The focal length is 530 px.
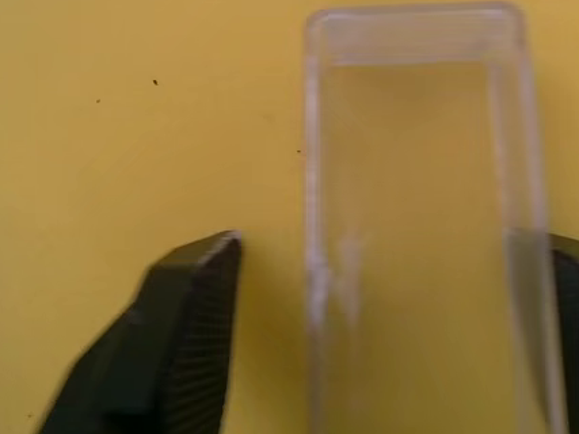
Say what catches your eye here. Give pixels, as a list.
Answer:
- clear cover (416, 247)

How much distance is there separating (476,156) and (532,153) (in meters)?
0.01

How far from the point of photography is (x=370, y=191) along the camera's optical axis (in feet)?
0.33

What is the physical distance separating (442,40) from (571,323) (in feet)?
0.18

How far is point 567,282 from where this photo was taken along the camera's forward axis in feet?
0.26

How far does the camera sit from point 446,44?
0.10 m

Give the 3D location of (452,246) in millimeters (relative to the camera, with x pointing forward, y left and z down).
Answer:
(97, -30, 5)

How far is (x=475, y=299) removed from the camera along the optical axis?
3.71 inches

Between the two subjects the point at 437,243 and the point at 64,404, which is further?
the point at 437,243

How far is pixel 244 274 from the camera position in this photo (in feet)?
0.33

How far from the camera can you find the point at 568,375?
0.08m

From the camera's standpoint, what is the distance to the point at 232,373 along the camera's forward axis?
0.313 ft

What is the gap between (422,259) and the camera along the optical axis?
97 millimetres

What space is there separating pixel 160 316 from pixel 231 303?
0.03 m

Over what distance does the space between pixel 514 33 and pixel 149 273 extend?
0.07 meters

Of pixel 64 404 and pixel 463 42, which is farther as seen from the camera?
pixel 463 42

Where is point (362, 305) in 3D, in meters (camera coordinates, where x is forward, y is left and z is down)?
(0.096, -0.013, 0.016)
